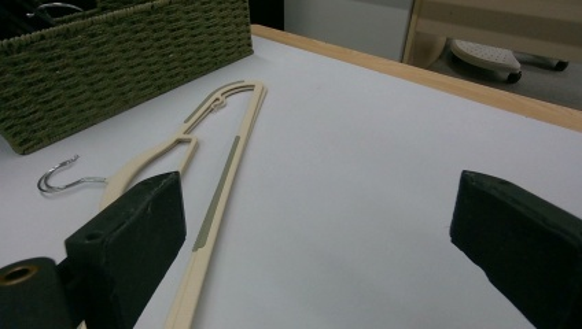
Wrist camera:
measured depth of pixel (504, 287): 0.077 m
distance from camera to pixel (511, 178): 0.287 m
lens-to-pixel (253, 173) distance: 0.312 m
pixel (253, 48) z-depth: 0.556 m
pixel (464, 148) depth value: 0.323 m
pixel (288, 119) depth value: 0.381 m
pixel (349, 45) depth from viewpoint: 1.599 m
